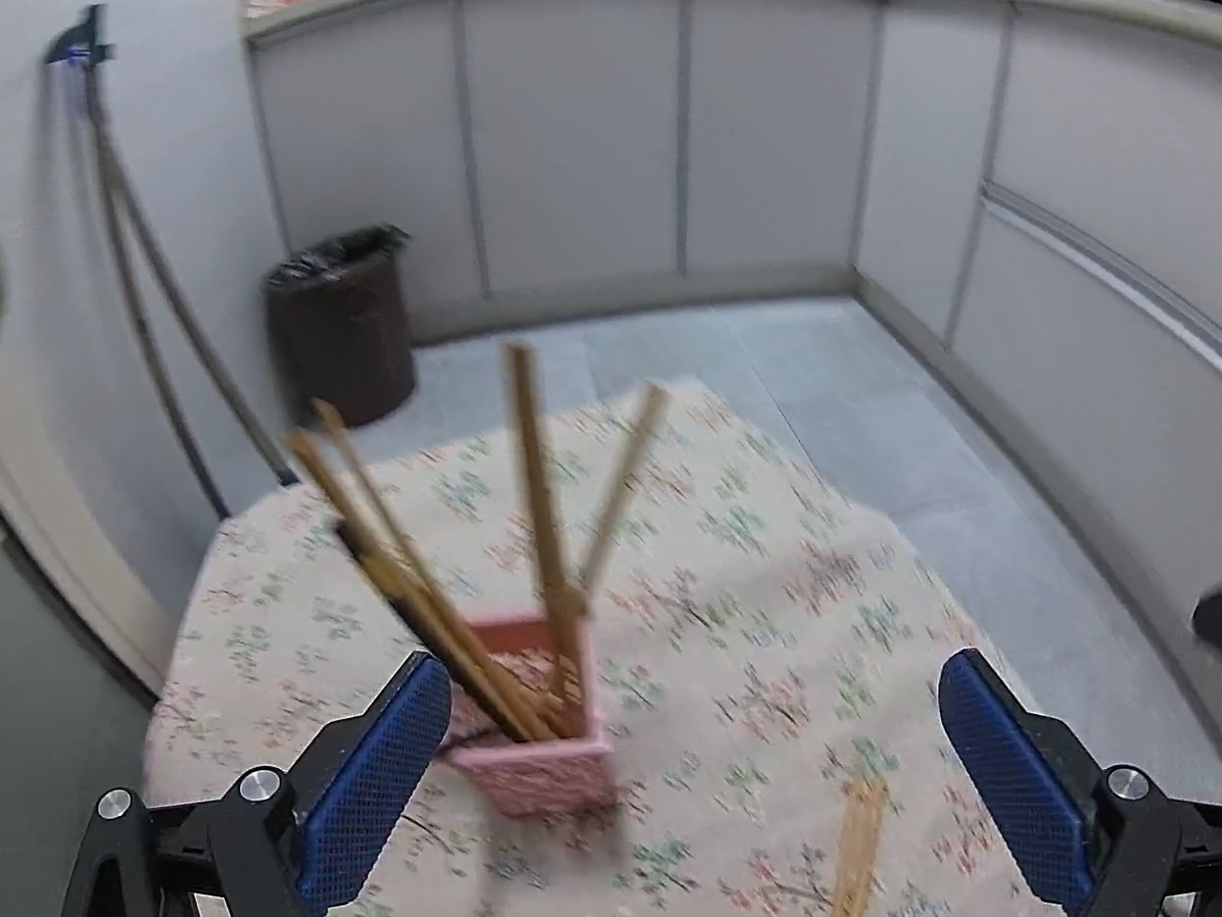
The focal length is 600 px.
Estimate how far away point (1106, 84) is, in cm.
51.1
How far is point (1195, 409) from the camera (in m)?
0.538
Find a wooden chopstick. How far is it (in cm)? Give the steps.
Location: (587, 583)
Opposite edges: (580, 595), (660, 387)
Size in pixels = sqrt((660 - 580)^2 + (595 - 387)^2) = 223 px
Actual size: about 10.2 cm
Distance from the camera = focal length * actual size / size in pixels = 600 * 10.2 / 223 = 27.4 cm
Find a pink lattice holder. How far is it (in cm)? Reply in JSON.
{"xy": [542, 777], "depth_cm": 25.7}
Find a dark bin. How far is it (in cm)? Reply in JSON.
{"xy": [336, 300], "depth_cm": 80.8}
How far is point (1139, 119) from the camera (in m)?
0.486
